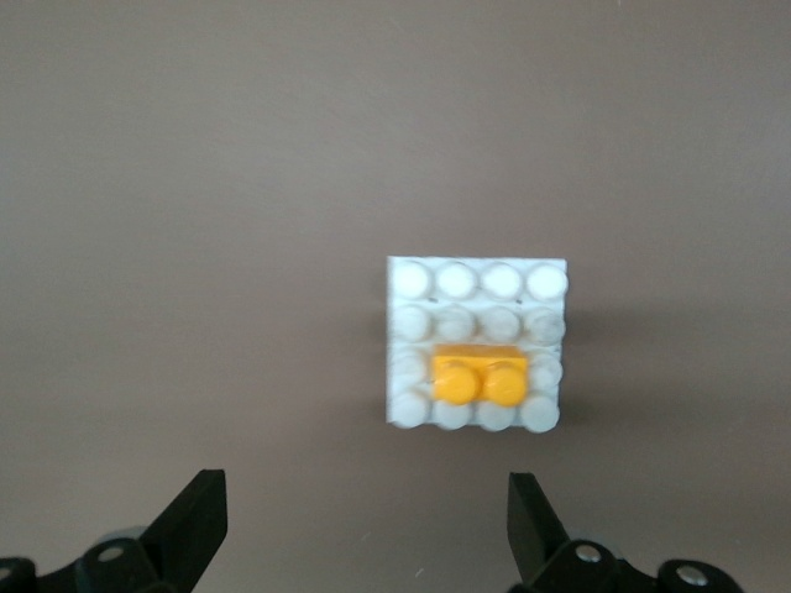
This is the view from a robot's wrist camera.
Input: how much further forward from the gripper tips to the block near (480,377)
Use a full sentence.
Output: The approach depth from the fingertips to the block near (480,377) is about 6 inches.
Input: am I lined up on the block near (480,377) to within 1 inch
Output: No
